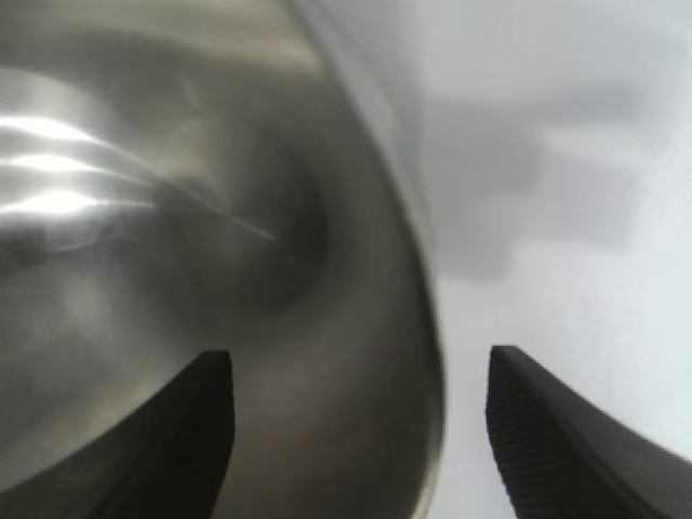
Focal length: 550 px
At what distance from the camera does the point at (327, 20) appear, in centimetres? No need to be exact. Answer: About 19 cm.
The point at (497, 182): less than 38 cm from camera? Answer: Yes.
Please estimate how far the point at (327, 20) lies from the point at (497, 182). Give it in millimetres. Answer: About 82 mm.
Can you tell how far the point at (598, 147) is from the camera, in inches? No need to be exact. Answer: About 7 in.
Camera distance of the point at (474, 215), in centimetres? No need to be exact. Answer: About 20 cm.
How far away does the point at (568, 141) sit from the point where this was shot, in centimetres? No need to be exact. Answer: About 18 cm.
